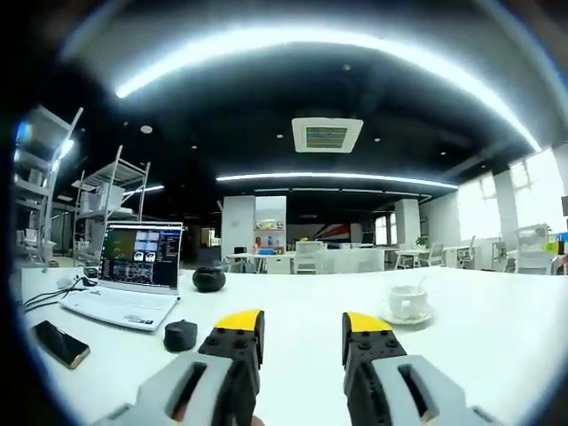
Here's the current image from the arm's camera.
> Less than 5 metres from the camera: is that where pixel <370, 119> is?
yes
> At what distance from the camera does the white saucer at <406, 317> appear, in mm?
about 312 millimetres
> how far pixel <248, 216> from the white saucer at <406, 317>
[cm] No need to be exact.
about 541 centimetres
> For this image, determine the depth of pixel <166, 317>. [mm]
about 324 millimetres
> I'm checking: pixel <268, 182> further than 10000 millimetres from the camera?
no
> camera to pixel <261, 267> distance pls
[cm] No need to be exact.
about 471 centimetres
